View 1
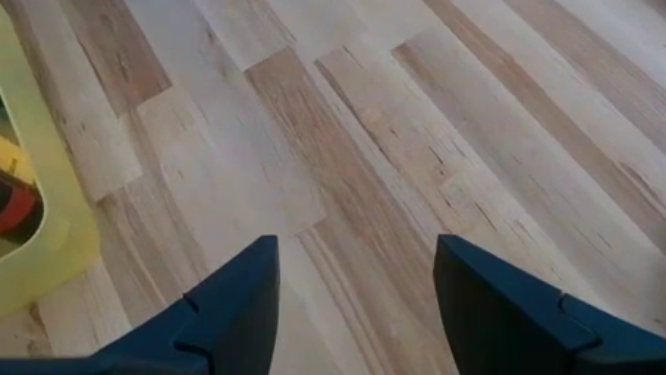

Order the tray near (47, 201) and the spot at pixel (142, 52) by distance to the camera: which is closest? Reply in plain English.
Looks like the tray near (47, 201).
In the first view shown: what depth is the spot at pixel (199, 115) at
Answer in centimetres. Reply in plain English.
The spot at pixel (199, 115) sits about 30.9 cm away.
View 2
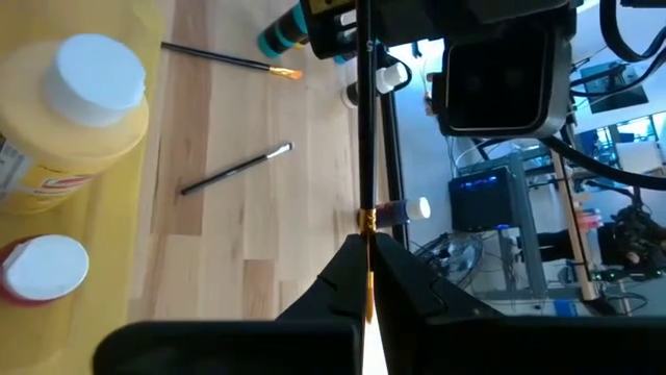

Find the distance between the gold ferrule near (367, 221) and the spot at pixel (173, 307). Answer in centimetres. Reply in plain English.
The distance is about 23.6 cm.
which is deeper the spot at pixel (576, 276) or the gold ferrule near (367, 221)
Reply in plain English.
Looks like the spot at pixel (576, 276).
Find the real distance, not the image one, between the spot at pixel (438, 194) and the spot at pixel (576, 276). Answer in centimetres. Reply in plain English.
Estimated: 115.8 cm.
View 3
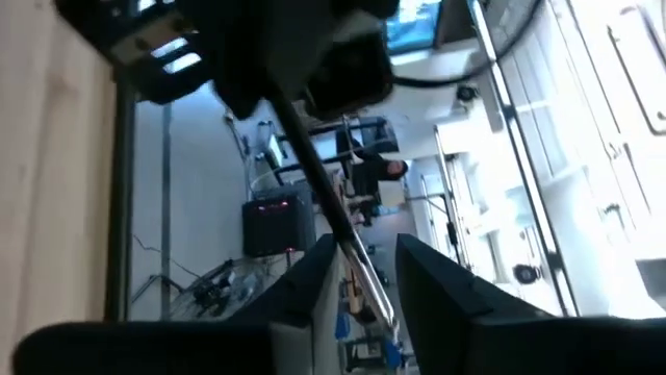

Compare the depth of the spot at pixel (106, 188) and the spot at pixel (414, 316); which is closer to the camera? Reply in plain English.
The spot at pixel (414, 316) is closer.
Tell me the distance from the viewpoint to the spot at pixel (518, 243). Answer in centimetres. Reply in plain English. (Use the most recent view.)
440.2 cm from the camera.
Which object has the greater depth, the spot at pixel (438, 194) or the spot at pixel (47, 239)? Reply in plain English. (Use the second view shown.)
The spot at pixel (438, 194), by depth.
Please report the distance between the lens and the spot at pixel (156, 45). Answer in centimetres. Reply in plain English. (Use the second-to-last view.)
The camera is 30.5 cm from the spot at pixel (156, 45).
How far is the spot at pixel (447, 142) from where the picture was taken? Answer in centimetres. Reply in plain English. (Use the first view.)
28.9 cm.
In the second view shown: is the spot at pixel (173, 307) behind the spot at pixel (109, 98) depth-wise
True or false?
true
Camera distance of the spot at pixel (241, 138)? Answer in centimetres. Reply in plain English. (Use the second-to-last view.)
Its depth is about 35.6 cm.
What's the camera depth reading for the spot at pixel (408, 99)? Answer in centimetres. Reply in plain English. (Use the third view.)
Roughly 560.5 cm from the viewpoint.
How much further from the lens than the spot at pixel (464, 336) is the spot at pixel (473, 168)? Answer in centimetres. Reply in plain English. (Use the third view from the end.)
It's 19.4 cm deeper.
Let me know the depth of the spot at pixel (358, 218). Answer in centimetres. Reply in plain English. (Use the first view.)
Maybe 27.7 cm.
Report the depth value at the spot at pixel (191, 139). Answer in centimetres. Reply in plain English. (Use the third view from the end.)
Somewhere near 30.3 cm.
